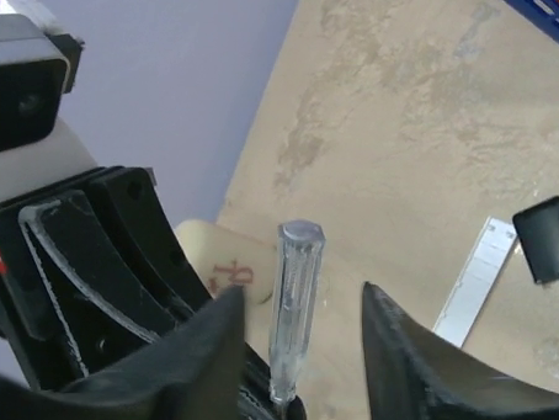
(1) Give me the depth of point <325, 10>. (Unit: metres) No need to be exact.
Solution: 0.67 metres.
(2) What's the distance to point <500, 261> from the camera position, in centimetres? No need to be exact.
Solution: 36 centimetres.
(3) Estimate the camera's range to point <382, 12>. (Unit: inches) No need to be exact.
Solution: 22 inches.
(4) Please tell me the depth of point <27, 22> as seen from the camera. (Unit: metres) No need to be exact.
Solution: 0.17 metres.
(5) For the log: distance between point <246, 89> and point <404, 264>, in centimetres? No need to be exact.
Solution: 42 centimetres.
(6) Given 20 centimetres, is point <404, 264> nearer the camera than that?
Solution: No.
